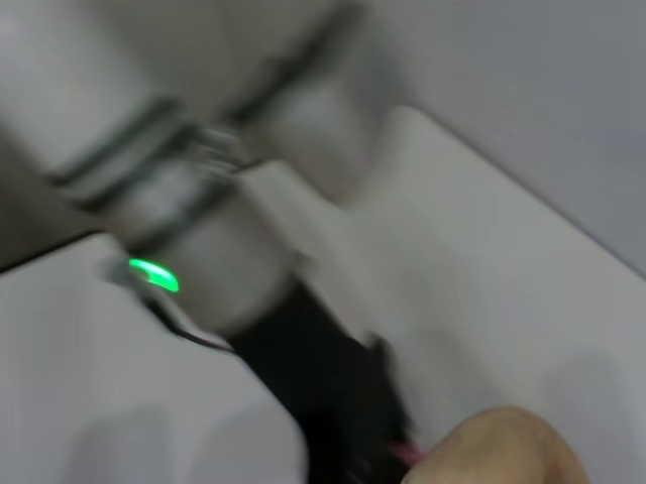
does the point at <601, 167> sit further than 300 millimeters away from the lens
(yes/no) Yes.
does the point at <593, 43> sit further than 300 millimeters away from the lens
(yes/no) Yes.
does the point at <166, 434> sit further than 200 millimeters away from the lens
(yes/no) Yes.
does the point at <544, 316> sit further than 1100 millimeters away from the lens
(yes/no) No.
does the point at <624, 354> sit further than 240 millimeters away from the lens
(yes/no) Yes.
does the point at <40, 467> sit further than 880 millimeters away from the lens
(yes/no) No.
